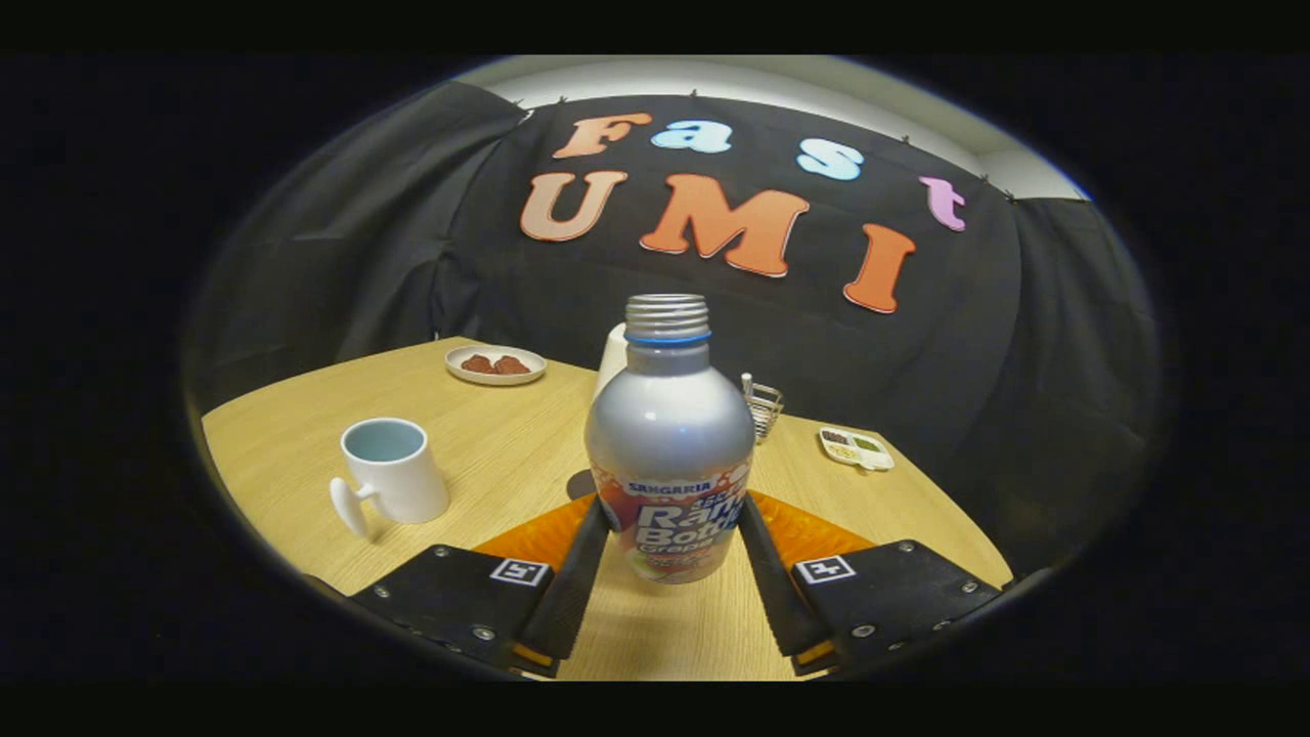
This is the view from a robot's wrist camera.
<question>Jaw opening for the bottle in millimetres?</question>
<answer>The physical width of the bottle comes out to 61 mm.</answer>
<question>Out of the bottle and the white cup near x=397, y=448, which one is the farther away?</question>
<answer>Between the bottle and the white cup near x=397, y=448, the more distant from the lens is the white cup.</answer>
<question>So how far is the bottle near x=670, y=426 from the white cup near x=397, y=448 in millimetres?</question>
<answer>The straight-line distance between the bottle near x=670, y=426 and the white cup near x=397, y=448 is 292 mm.</answer>
